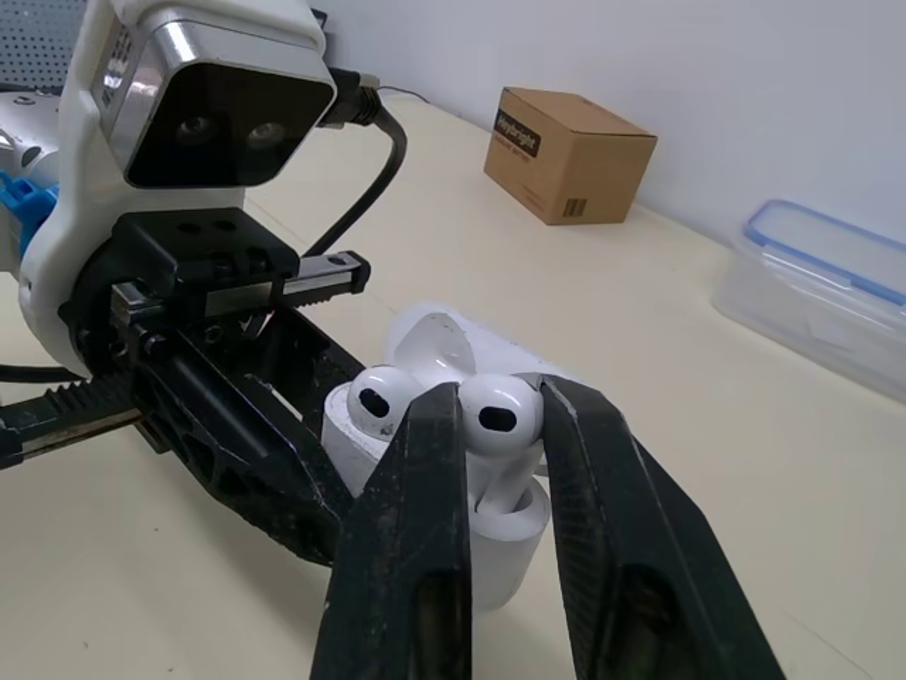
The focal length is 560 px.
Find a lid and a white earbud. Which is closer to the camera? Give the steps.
Lid: at (875, 255), depth ≈ 47.1 cm
White earbud: at (382, 390), depth ≈ 10.5 cm
Comparison: 10.5 < 47.1
Closer: white earbud
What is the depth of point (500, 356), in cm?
11.3
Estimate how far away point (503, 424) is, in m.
0.09
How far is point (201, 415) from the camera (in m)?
0.12
